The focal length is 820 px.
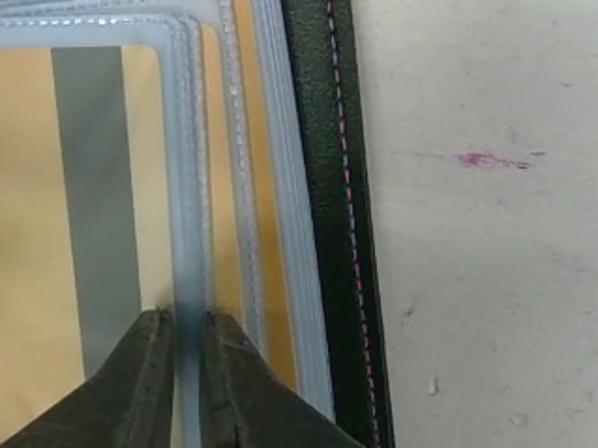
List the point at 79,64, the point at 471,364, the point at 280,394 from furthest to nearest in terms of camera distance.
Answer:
the point at 471,364 > the point at 79,64 > the point at 280,394

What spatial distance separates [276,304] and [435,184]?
3.7 centimetres

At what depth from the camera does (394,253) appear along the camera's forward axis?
0.157 meters

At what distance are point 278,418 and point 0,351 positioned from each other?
0.280 ft

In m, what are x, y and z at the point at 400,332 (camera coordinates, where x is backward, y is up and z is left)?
(-0.161, -0.021, -0.019)

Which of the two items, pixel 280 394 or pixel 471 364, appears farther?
pixel 471 364

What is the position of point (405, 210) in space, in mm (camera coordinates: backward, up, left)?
(-155, 2, -19)

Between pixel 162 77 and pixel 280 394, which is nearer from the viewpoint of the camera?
pixel 280 394

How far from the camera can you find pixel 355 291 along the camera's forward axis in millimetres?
156

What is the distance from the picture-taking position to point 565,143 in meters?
0.150

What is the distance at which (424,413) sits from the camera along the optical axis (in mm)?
165

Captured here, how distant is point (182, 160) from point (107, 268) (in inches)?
0.99

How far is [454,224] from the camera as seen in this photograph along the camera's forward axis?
0.155 m

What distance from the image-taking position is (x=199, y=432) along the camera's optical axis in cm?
15.5

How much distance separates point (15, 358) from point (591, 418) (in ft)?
0.367

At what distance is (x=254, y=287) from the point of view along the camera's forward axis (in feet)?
0.496

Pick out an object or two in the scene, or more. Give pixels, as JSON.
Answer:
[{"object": "clear sleeve", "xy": [199, 154]}]

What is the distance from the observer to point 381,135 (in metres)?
0.152
